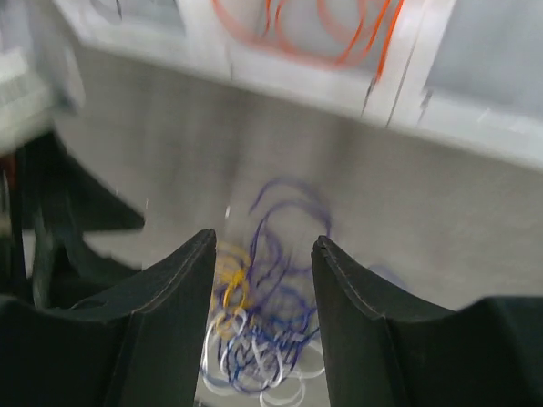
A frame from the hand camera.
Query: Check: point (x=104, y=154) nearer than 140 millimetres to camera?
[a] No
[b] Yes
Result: a
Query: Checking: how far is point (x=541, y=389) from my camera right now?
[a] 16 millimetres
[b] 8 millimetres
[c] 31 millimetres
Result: c
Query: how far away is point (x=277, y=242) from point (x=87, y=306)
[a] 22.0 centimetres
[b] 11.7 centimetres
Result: a
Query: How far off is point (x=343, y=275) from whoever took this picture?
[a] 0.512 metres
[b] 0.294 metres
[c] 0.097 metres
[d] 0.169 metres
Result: c
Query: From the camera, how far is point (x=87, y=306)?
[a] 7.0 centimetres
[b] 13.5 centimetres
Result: a
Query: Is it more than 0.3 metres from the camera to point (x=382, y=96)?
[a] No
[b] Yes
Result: a
